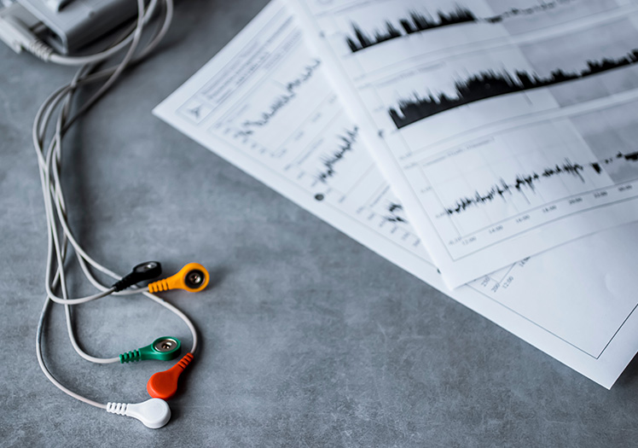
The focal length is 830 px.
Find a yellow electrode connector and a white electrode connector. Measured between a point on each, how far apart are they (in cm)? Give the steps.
Yellow electrode connector: pixel (183, 280), depth ≈ 41.7 cm
White electrode connector: pixel (144, 411), depth ≈ 38.5 cm
Gap in the image plane ≈ 6.0 cm
Depth gap = 41.7 - 38.5 = 3.2 cm
Distance = sqrt(gap in the image plane^2 + depth gap^2) = sqrt(6.0^2 + 3.2^2) = 6.8 cm
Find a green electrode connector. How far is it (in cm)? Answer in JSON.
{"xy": [154, 351], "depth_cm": 39.9}
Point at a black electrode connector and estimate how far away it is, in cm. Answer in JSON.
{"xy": [140, 275], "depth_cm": 41.7}
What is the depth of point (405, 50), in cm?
48.4
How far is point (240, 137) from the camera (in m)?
0.47
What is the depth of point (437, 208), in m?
0.44
